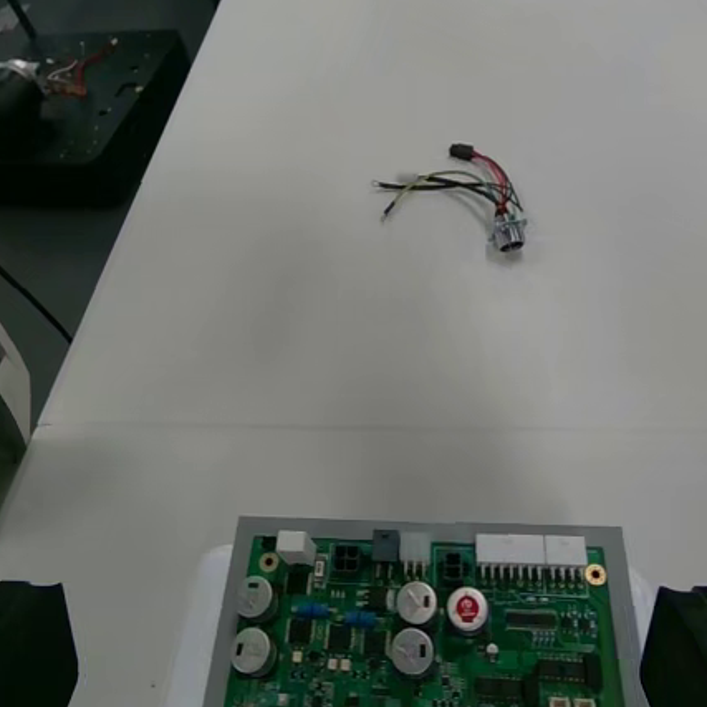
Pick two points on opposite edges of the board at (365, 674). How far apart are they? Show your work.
Actual span: about 17.2 cm
Edge pixels: (229, 674), (618, 674)
Span in the image = 618 - 229 = 389 px
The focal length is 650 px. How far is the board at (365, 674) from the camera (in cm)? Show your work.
Depth = focal length * actual span / span in the image = 650 * 17.2 / 389 = 28.7 cm
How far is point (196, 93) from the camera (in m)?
0.898
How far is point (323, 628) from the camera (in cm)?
30.3
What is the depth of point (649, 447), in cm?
49.2
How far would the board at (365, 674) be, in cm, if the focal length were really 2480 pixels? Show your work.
Depth = focal length * actual span / span in the image = 2480 * 17.2 / 389 = 109.7 cm
